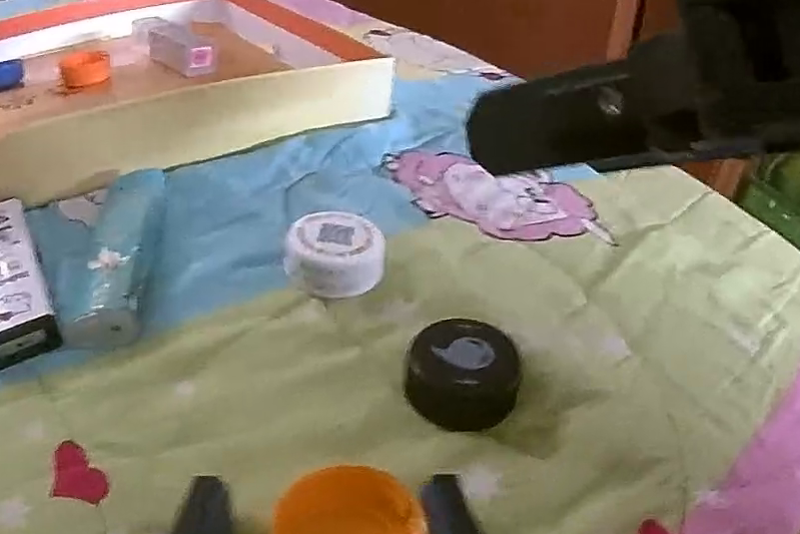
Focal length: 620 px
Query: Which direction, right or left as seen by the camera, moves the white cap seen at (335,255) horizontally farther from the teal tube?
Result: Right.
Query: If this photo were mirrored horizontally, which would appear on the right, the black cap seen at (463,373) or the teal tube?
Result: The teal tube.
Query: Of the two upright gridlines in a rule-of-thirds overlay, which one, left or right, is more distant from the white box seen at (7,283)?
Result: Right.
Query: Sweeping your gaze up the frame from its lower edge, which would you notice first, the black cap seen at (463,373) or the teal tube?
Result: The black cap.
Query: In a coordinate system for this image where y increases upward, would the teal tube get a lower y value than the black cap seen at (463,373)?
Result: No.
